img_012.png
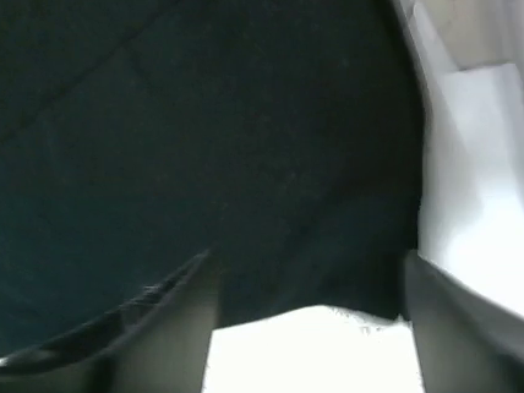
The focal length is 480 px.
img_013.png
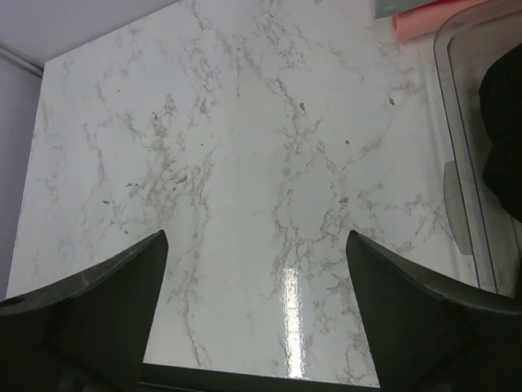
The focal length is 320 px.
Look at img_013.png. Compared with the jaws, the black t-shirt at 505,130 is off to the right.
